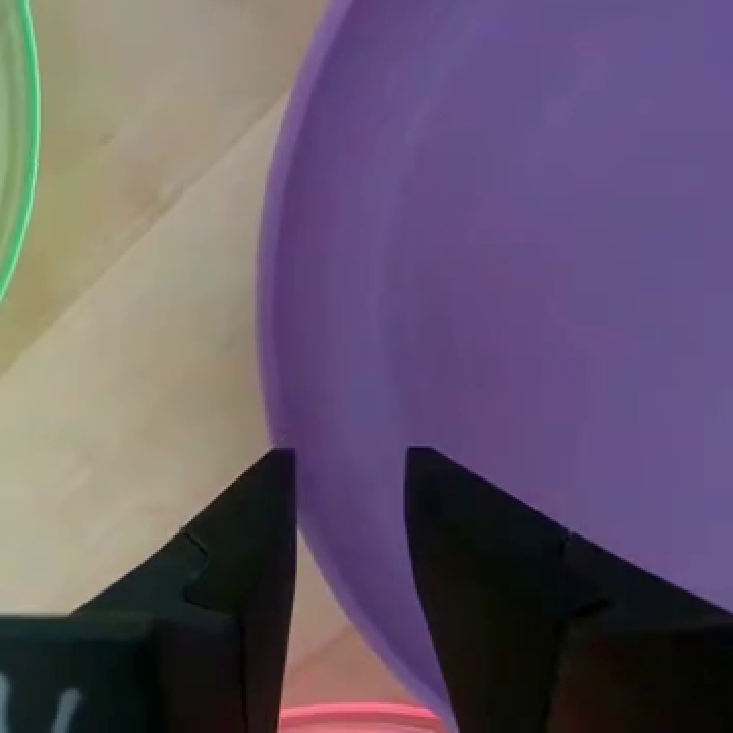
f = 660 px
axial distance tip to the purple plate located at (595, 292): 0.031 metres
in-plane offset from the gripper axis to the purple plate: right by 0.051 metres, up by 0.026 metres
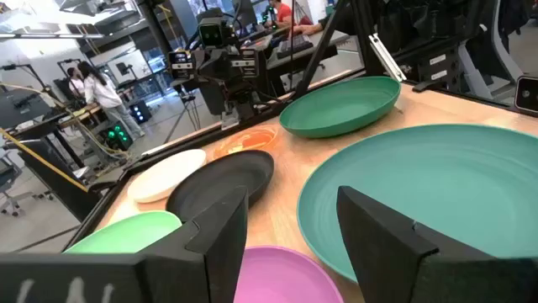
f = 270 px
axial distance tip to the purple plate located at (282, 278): 0.112 metres
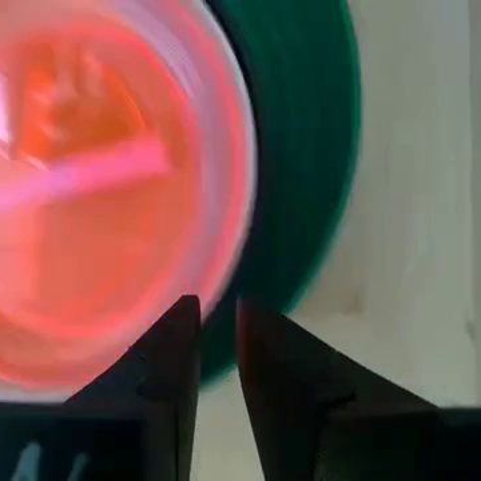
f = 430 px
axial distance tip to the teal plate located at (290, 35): 0.087 metres
